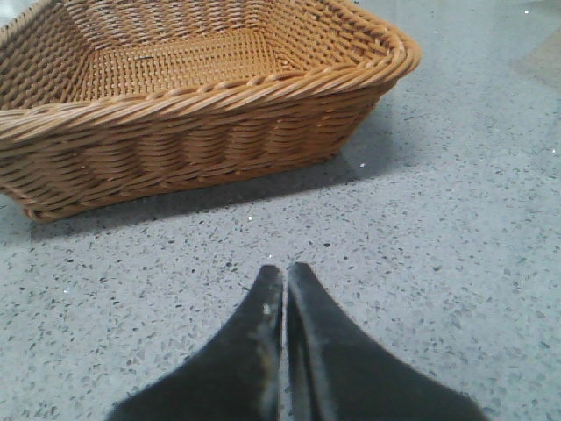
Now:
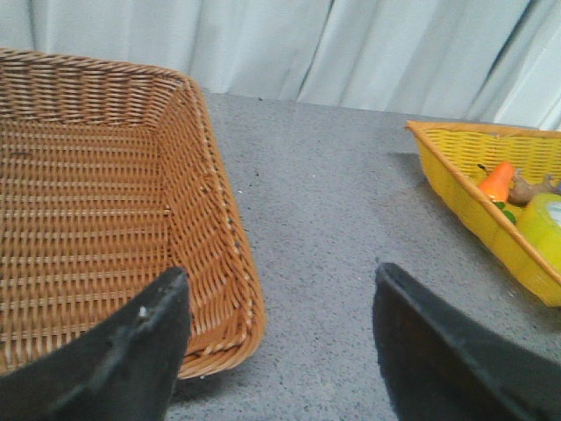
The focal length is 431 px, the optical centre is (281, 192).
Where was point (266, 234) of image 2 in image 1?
hidden
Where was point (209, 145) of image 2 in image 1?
out of view
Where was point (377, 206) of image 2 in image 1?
[523, 36]
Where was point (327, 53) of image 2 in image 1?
out of view
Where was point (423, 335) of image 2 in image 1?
on the gripper
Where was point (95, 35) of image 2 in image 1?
out of view
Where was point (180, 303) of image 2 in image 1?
on the gripper
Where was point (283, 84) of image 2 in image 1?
out of view
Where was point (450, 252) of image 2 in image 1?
out of view
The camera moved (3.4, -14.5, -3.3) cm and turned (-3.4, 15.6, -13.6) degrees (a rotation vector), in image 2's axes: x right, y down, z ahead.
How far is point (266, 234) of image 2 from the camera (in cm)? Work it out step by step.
Same point in image 1: hidden, so can't triangulate
Estimated depth ≈ 40.3 cm
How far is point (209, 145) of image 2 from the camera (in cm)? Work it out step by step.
Same point in image 1: out of view, so can't triangulate
Estimated depth ≈ 37.1 cm
